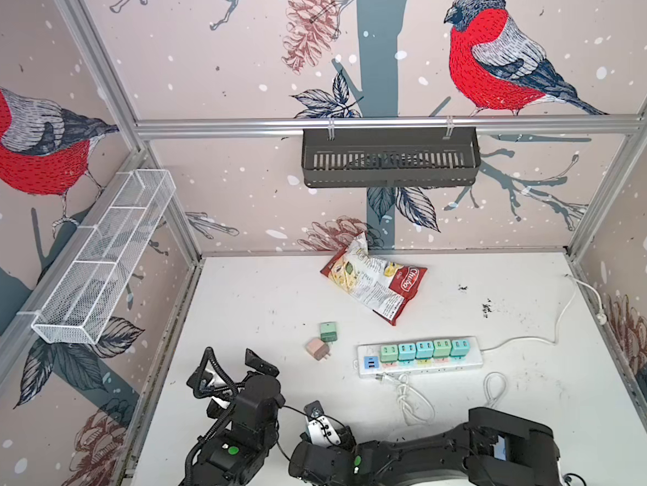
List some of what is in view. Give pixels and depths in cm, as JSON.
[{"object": "white wire mesh shelf", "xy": [79, 302], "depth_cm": 72.5}, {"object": "black hanging wire basket", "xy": [395, 157], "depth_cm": 107.6}]
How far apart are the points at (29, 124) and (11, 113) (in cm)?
3.2
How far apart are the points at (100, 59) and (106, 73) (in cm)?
2.9
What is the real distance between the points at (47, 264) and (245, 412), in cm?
46.5
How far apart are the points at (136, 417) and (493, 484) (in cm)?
86.0
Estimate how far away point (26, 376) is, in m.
0.673
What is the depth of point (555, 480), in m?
0.489
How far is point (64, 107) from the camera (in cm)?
76.0
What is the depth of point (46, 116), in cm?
72.7
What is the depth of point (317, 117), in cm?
96.6
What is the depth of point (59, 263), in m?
0.718
